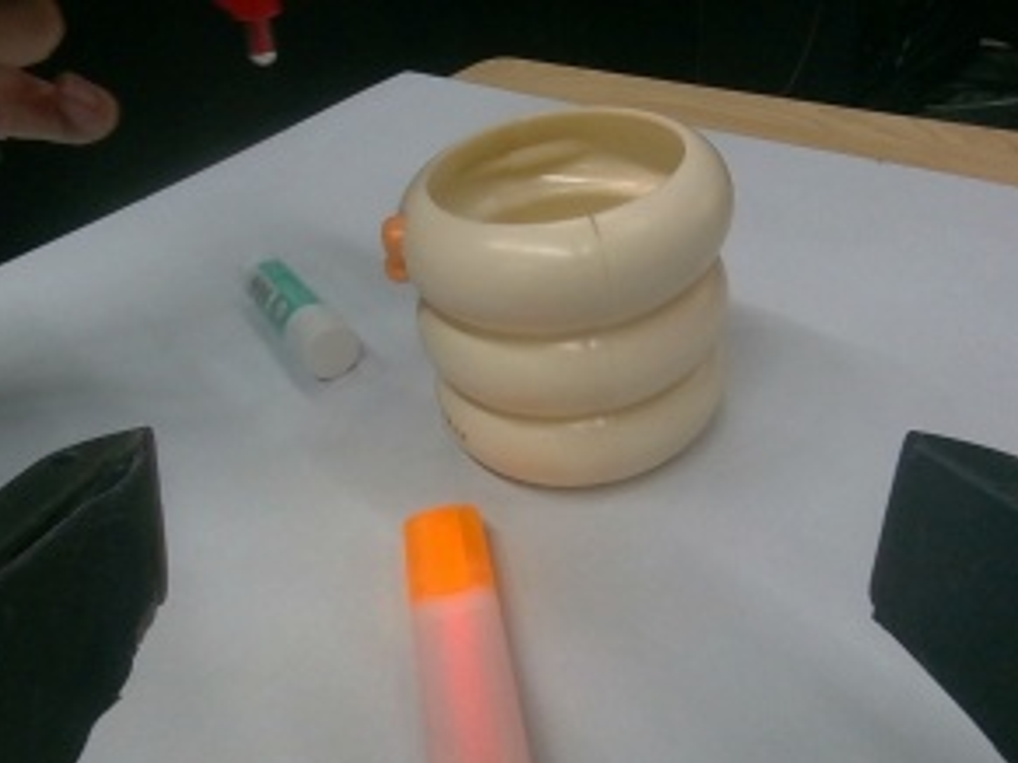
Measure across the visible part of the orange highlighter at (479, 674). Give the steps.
True size ≈ 2.5 cm
Edges: (420, 687), (512, 668)
Apparent size = √((512 - 420)² + (687 - 668)²) = 94 px
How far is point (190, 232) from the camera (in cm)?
48.6
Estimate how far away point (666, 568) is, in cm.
23.1
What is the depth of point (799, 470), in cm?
24.8
